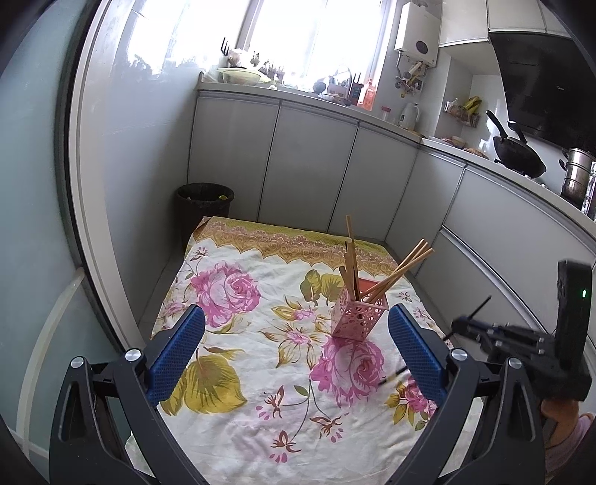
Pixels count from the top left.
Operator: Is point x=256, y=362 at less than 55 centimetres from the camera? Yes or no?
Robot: Yes.
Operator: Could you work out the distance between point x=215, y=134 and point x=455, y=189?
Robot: Roughly 115.4 centimetres.
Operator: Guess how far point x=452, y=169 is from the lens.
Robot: Roughly 87.7 centimetres.
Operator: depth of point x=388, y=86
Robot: Roughly 136.7 centimetres.
